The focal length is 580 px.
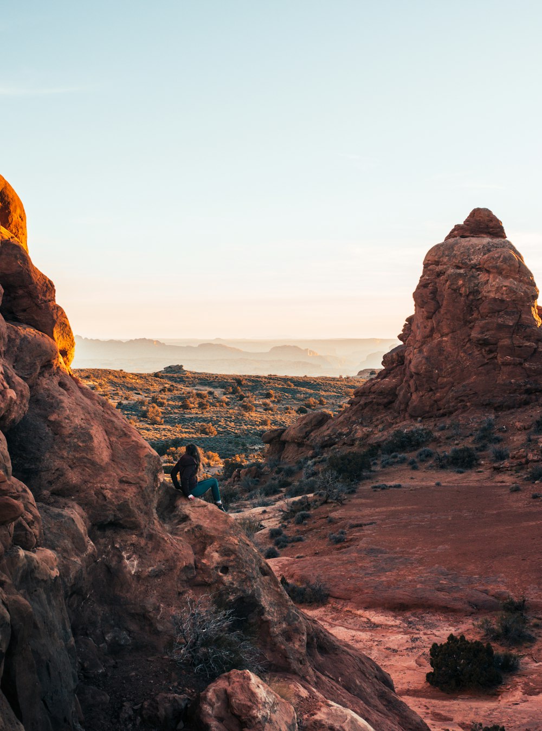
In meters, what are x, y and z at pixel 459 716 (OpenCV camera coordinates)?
(3.11, 5.78, 9.52)

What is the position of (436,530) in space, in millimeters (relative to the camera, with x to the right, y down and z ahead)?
(5801, 5792, 20250)

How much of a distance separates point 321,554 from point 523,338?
1970 cm

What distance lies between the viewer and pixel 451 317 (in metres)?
34.7

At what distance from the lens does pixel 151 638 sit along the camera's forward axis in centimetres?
657

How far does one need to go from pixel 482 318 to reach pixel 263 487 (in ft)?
52.8

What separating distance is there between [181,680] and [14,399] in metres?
3.45

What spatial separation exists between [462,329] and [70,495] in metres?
30.9

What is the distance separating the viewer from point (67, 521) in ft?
21.0

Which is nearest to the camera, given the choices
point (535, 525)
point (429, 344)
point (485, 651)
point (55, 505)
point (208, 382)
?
point (55, 505)

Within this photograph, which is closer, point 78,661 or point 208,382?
point 78,661

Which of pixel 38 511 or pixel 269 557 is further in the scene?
pixel 269 557

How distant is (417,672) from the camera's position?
1177 cm

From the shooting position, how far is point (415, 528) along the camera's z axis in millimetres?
20750

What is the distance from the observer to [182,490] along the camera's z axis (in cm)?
886

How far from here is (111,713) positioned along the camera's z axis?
530 cm

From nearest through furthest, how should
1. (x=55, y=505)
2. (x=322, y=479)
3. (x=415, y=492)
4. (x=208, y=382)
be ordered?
(x=55, y=505)
(x=415, y=492)
(x=322, y=479)
(x=208, y=382)

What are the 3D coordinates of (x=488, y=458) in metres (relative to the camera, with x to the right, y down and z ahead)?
(10.59, 4.52, 28.20)

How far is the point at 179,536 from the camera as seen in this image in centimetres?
802

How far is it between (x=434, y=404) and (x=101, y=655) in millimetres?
30915

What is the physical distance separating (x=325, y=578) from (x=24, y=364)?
12.6 metres

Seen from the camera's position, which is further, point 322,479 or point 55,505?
point 322,479

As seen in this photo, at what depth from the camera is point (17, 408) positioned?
644cm
